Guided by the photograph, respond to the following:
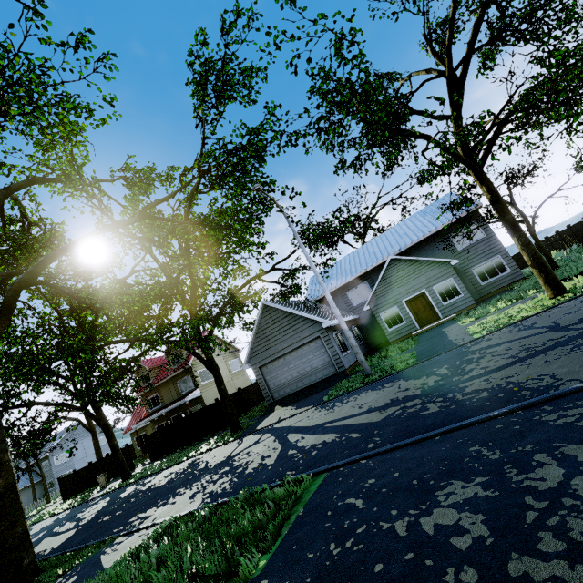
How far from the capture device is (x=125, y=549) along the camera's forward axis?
6.65 metres

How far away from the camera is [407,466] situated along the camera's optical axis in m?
4.28

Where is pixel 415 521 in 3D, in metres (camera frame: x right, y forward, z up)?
(1.29, 3.03, -2.39)

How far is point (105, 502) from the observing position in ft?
51.1

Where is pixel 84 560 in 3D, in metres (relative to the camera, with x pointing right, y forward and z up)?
(-5.20, 7.32, -6.76)

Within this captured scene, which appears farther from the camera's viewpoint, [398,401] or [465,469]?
[398,401]

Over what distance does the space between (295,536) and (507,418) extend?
136 inches

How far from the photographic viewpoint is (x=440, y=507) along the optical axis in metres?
3.05

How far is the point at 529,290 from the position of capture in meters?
14.6

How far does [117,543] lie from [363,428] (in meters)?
7.05

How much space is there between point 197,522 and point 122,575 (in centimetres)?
158

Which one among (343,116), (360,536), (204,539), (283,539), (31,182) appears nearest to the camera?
(360,536)

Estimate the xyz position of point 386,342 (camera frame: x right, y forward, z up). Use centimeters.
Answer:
(781, 2392, -422)

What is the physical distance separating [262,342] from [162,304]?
25.7 ft

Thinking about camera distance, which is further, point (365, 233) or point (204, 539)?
point (365, 233)

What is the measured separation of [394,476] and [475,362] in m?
5.19

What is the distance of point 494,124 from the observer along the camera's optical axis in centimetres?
1066

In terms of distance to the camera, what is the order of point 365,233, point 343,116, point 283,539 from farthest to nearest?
point 365,233 → point 343,116 → point 283,539

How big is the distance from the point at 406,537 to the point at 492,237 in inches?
922

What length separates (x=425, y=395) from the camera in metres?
7.18

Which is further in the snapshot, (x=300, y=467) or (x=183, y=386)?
(x=183, y=386)

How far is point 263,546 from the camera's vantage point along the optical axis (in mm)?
3859

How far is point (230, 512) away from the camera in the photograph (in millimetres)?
5445
